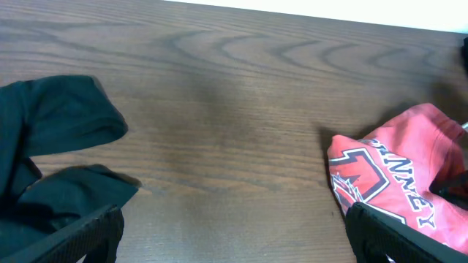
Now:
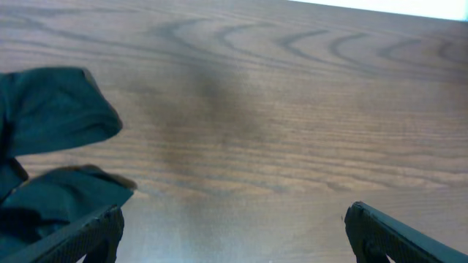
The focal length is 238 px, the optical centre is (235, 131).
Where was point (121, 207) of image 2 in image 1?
[124, 205]
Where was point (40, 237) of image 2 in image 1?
[52, 230]
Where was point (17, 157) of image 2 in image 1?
[31, 157]
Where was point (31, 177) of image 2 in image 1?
[44, 176]
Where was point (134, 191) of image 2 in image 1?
[139, 188]
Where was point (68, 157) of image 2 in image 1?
[78, 157]
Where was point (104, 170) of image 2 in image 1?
[111, 169]
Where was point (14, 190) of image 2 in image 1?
[28, 187]
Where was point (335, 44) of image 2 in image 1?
[325, 54]
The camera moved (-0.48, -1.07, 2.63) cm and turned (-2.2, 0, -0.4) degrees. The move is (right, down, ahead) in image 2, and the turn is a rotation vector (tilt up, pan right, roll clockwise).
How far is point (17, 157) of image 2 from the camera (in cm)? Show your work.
Same point in image 1: (31, 157)
Lens distortion: small
Corrected for the turn = (31, 157) rotated by (2.2, 0, 0.4) degrees = (32, 146)
Shift in x = 32 − 17 = 15 px
Pixels from centre = 32 − 235 = -203 px
Depth = (focal length × move right − pixels from centre × move ahead) / shift = (238 × (-0.48) − (-203) × 2.63) / 15 = (-114.24 − (-533.89)) / 15 = 419.65 / 15 = 28.0 cm
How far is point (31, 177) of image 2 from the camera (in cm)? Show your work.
Same point in image 1: (44, 176)
Lens distortion: small
Corrected for the turn = (44, 176) rotated by (2.2, 0, 0.4) degrees = (45, 165)
Shift in x = 45 − 31 = 14 px
Pixels from centre = 45 − 235 = -190 px
Depth = (focal length × move right − pixels from centre × move ahead) / shift = (238 × (-0.48) − (-190) × 2.63) / 14 = (-114.24 − (-499.7)) / 14 = 385.46 / 14 = 27.5 cm
